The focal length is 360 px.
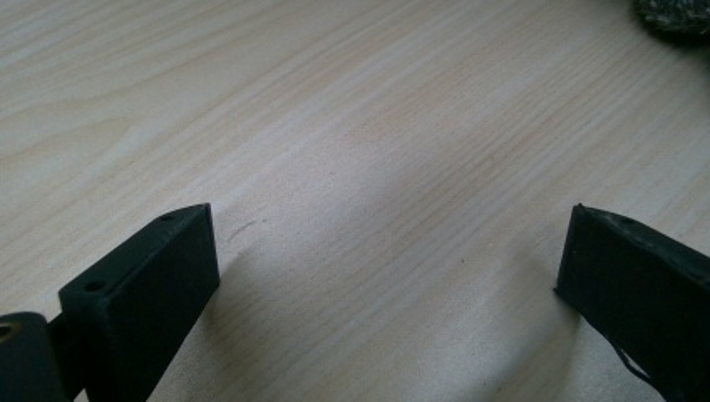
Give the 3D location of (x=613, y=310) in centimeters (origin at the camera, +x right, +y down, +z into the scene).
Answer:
(5.2, 2.2, 7.2)

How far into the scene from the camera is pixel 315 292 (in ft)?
0.32

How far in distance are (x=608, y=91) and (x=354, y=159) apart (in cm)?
9.4

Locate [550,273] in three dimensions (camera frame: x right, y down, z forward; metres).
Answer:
(0.054, 0.020, 0.099)

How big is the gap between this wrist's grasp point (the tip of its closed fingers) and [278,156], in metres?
0.04

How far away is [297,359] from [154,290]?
0.132ft

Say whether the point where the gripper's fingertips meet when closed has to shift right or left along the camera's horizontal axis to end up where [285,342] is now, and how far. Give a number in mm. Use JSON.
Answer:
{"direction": "left", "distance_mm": 28}

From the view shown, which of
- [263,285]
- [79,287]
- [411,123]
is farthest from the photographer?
[411,123]

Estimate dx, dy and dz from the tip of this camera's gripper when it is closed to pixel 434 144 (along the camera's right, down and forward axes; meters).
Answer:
(0.016, -0.025, 0.005)

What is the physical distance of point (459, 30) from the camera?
14.2 cm

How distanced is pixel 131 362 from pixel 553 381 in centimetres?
9.1

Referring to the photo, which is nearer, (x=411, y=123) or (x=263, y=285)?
(x=263, y=285)

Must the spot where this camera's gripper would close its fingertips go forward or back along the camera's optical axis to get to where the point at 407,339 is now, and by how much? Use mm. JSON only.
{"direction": "back", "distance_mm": 21}

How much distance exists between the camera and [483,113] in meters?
0.12

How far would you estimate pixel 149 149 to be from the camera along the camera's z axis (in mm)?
118

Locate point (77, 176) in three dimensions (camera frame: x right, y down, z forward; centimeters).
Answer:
(-8.7, -0.7, 11.4)

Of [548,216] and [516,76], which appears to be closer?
[548,216]

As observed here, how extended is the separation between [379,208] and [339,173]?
1.7cm

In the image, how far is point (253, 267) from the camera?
0.329 ft

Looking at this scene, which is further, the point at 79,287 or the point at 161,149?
the point at 161,149

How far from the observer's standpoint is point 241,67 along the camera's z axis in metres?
0.13

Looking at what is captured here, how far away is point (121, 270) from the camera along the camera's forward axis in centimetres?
6.0

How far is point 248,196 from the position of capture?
0.361 feet

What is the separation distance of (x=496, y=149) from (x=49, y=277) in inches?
5.37

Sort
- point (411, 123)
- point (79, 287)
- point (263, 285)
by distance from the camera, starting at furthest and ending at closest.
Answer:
point (411, 123), point (263, 285), point (79, 287)

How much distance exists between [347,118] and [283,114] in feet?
0.07

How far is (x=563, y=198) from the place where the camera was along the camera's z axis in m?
0.11
